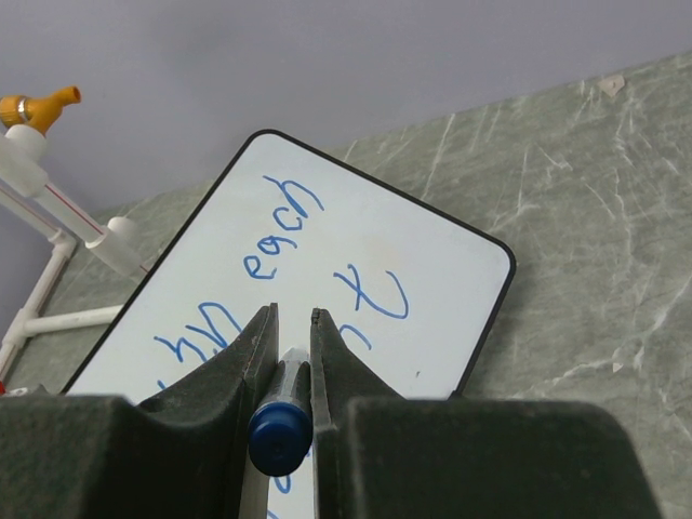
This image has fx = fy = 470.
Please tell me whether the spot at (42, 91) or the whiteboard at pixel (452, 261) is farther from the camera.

The spot at (42, 91)

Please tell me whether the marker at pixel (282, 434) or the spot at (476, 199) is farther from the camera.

The spot at (476, 199)

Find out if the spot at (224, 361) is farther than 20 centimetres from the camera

No

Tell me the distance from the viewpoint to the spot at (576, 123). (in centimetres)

57.4 centimetres

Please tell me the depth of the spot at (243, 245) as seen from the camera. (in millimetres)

444 millimetres

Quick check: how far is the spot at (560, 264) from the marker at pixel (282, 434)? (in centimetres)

45.3 centimetres

